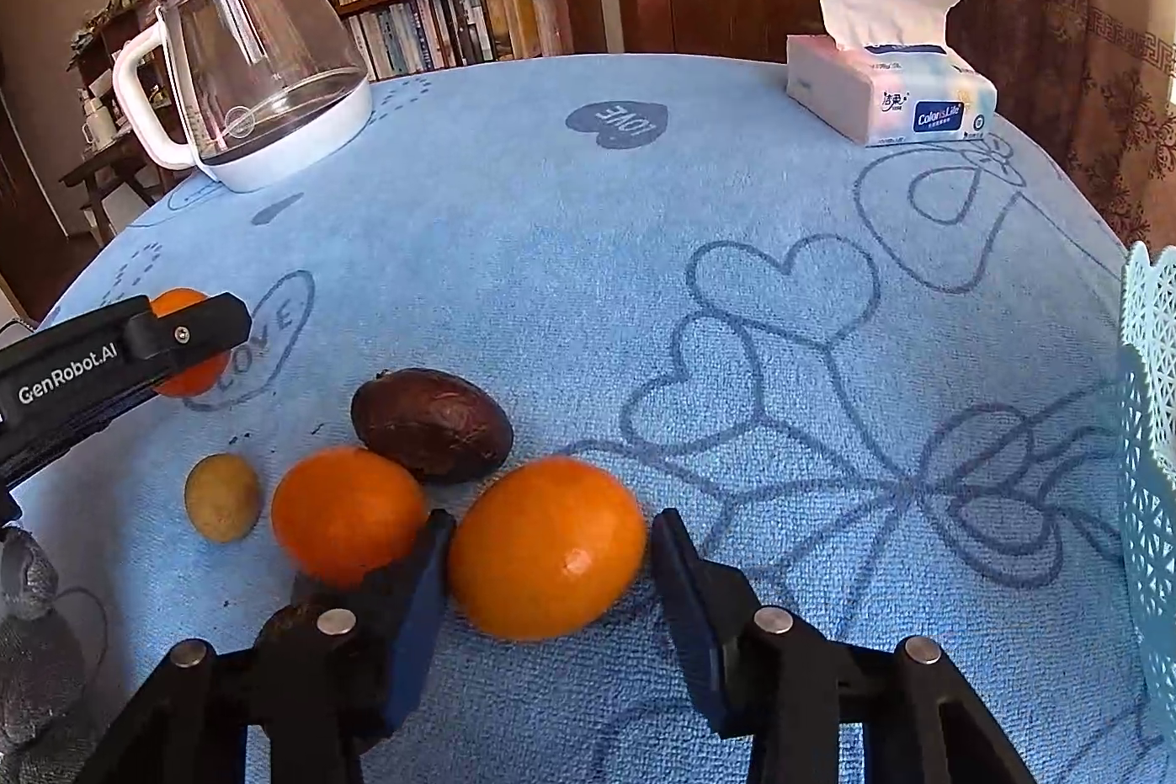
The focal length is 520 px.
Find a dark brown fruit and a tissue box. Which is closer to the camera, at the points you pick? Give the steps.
Dark brown fruit: at (431, 423), depth ~ 12.0 cm
Tissue box: at (890, 72), depth ~ 20.1 cm
Compare the depths: 12.0 < 20.1
Closer to the camera: dark brown fruit
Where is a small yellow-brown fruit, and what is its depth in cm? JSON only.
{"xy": [220, 498], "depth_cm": 13.2}
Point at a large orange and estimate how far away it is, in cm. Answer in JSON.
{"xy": [545, 547], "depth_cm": 9.8}
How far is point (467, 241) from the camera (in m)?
0.216
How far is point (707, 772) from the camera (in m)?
0.087
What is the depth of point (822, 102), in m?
0.253
